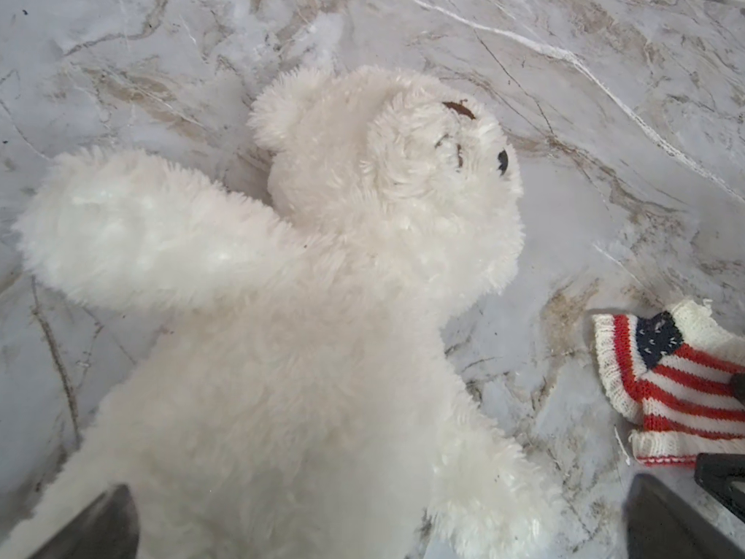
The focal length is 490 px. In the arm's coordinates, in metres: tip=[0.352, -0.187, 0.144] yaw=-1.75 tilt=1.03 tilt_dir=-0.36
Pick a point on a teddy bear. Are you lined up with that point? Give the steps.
Teddy bear: at (297, 427)
Going straight down, the gripper lands at: (321, 528)
Error right in the picture ≈ -0.008 m
Error up in the picture ≈ 0.024 m
Picture right, in the arm's axes = (cos(yaw), sin(yaw)) = (cos(-1.75), sin(-1.75)) = (-0.178, -0.984)
Picture up, in the arm's axes = (-sin(yaw), cos(yaw)) = (0.984, -0.178)
Move = error right × picture right + error up × picture up = -0.008 × (-0.178, -0.984) + 0.024 × (0.984, -0.178) = (0.025, 0.004) m
Target = tip + move = (0.352, -0.187) + (0.025, 0.004) = (0.377, -0.183) m
Length of the move = √(0.025² + 0.004²) = 0.025 m
Lined up (within 0.02 m)? 0.025 ≥ 0.02, so no
